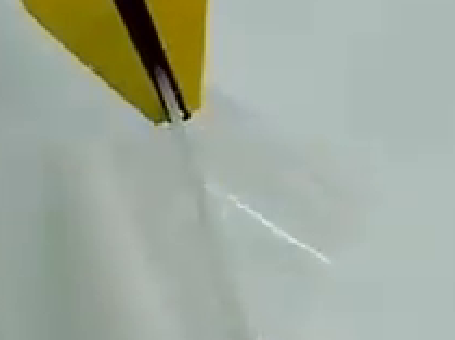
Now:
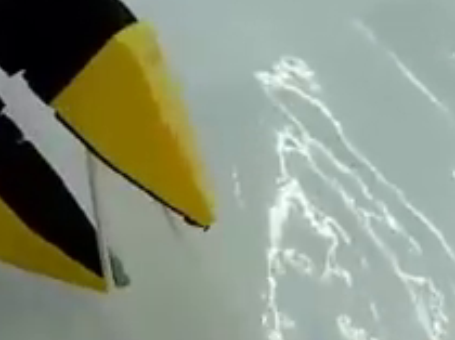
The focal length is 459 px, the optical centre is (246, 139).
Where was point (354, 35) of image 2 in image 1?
[318, 103]
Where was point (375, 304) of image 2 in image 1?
[280, 283]
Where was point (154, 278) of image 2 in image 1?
[138, 219]
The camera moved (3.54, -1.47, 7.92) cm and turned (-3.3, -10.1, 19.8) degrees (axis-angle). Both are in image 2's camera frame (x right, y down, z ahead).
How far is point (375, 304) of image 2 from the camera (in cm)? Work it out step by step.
Same point in image 1: (280, 283)
Lens distortion: too large to triangulate
Depth by eye ≈ 16.0 cm
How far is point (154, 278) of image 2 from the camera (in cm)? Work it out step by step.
Same point in image 1: (138, 219)
Lens distortion: too large to triangulate
Depth by eye ≈ 17.1 cm
